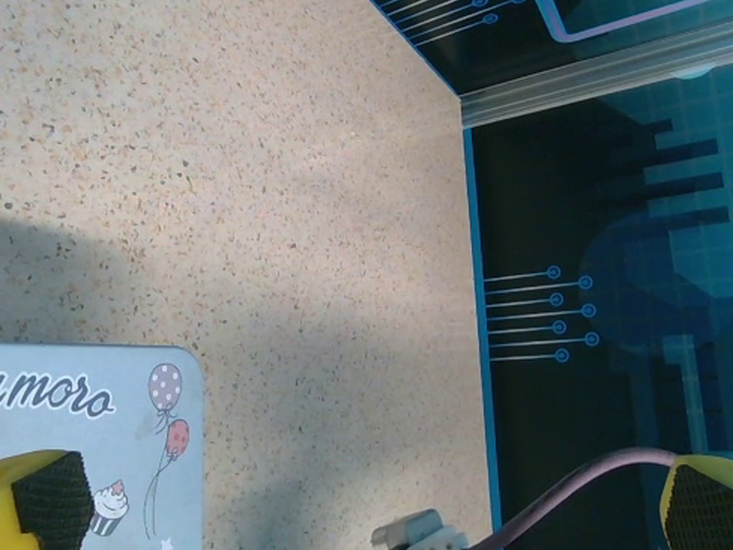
the spot at pixel <700, 377> camera range: 0.684 m.
closer one (the spot at pixel <159, 305>, the spot at pixel <26, 278>): The spot at pixel <26, 278>.
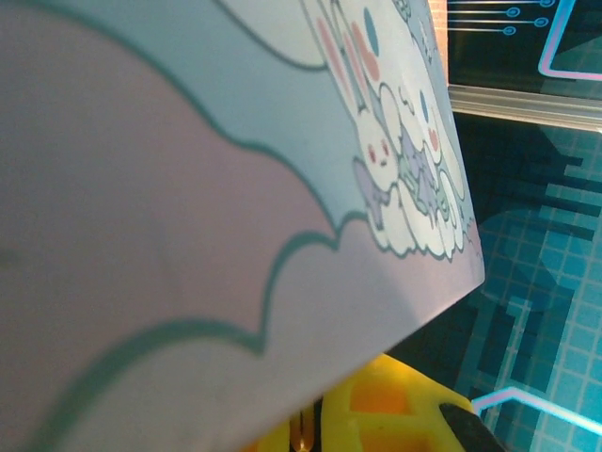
the spot at pixel <461, 124> camera range: 0.741 m.
